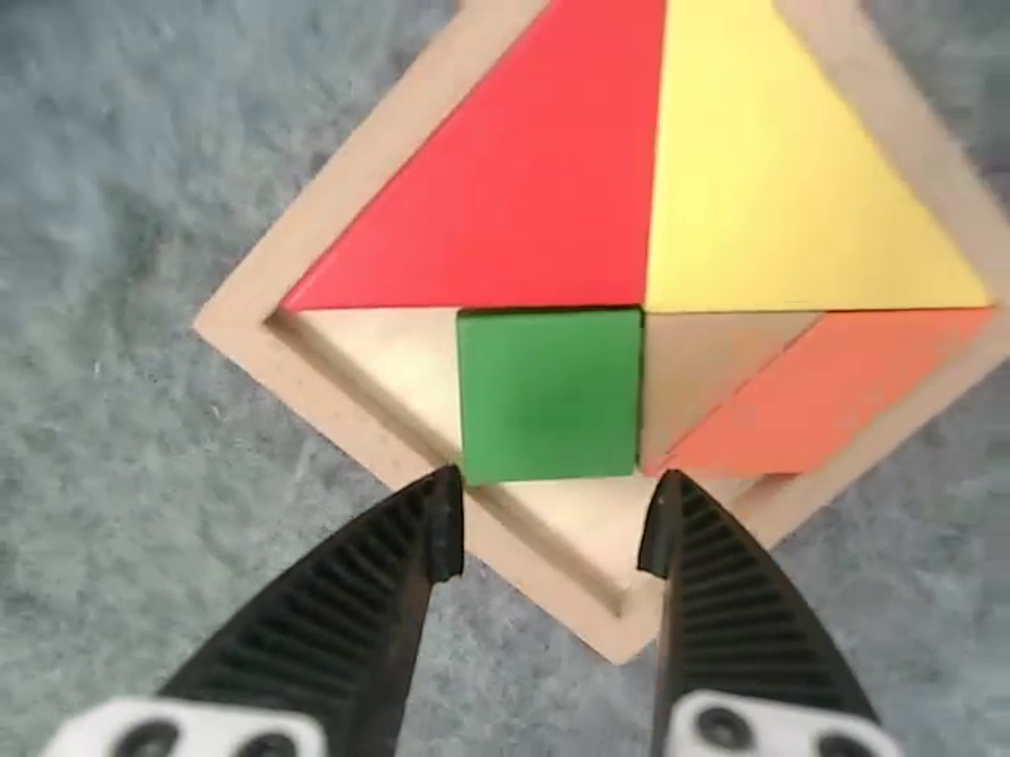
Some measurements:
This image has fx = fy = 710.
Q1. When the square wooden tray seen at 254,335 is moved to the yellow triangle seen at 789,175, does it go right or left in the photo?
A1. right

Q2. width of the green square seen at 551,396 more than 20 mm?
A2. yes

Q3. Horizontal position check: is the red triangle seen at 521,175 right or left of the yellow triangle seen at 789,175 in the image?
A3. left

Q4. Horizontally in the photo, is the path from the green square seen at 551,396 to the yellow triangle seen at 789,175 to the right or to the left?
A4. right

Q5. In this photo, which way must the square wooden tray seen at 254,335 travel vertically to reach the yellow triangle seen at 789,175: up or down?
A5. up

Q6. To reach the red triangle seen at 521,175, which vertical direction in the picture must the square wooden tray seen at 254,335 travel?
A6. up

